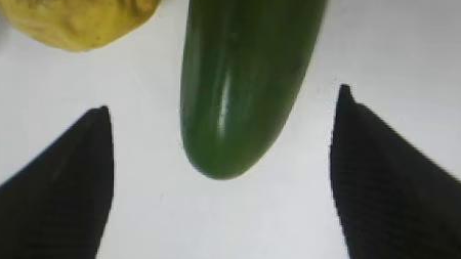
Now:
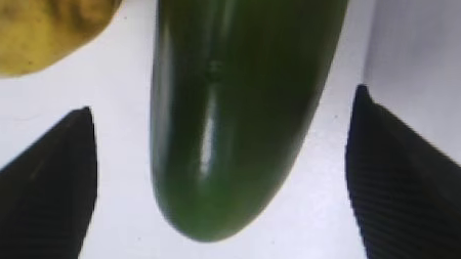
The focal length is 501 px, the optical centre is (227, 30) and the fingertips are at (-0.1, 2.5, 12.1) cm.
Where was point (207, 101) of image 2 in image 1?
[227, 62]
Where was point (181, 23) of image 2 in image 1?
[210, 5]
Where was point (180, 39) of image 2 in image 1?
[209, 17]
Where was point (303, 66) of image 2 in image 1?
[294, 39]
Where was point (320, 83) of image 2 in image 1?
[306, 57]
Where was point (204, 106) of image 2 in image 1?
[224, 66]
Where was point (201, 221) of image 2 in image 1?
[217, 161]
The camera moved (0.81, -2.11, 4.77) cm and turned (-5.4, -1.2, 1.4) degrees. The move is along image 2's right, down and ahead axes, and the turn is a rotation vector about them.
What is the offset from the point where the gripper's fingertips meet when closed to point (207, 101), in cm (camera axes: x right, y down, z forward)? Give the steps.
Same point in image 1: (227, 62)
Lens distortion: small
Corrected for the turn = (227, 62) rotated by (5.4, 1.2, -1.4) degrees = (238, 15)
Shift in y = 15 - 101 = -86 px
Pixels from centre = 15 - 30 = -15 px
Depth = (focal length * move down - pixels from centre * move ahead) / shift = (501 * (-2.11) - (-15) * 4.77) / (-86) = (-1057.11 - (-71.55)) / (-86) = -985.56 / (-86) = 11.5 cm
Right of the camera = (x - centre x) * depth / focal length = (207 - 227) * 11.5 / 501 = -0.5 cm
Down from the camera = (y - centre y) * depth / focal length = (101 - 30) * 11.5 / 501 = 1.6 cm
Offset = (right, down, depth) - fingertips = (-0.5, 1.6, 11.5) - (-0.1, 2.5, 12.1) = (-0.4, -0.9, -0.6) cm
Is that point where the fingertips would close? maybe
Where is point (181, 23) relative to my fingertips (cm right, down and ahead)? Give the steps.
Same point in image 1: (210, 5)
Lens distortion: small
Corrected for the turn = (210, 5) rotated by (5.4, 1.2, -1.4) degrees = (219, -42)
Shift in y = -42 - 23 = -65 px
Pixels from centre = -42 - 30 = -72 px
Depth = (focal length * move down - pixels from centre * move ahead) / shift = (501 * (-2.11) - (-72) * 4.77) / (-65) = (-1057.11 - (-343.44)) / (-65) = -713.67 / (-65) = 11.0 cm
Right of the camera = (x - centre x) * depth / focal length = (181 - 227) * 11.0 / 501 = -1.0 cm
Down from the camera = (y - centre y) * depth / focal length = (23 - 30) * 11.0 / 501 = -0.2 cm
Offset = (right, down, depth) - fingertips = (-1.0, -0.2, 11.0) - (-0.1, 2.5, 12.1) = (-0.9, -2.7, -1.1) cm
Is that point where the fingertips would close? no
